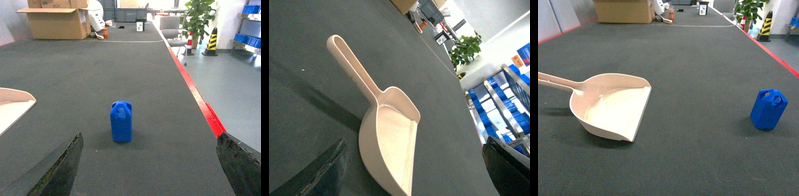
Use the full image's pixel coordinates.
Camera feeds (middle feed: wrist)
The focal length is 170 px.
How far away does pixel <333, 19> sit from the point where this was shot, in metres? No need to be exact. 0.46 m.
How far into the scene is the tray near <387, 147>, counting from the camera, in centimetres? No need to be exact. 34 cm.
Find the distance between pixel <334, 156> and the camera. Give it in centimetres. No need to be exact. 8 cm.
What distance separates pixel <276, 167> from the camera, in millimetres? 190 mm.
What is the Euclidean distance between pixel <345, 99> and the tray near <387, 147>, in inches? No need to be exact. 5 in.
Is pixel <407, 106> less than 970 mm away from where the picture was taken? Yes.
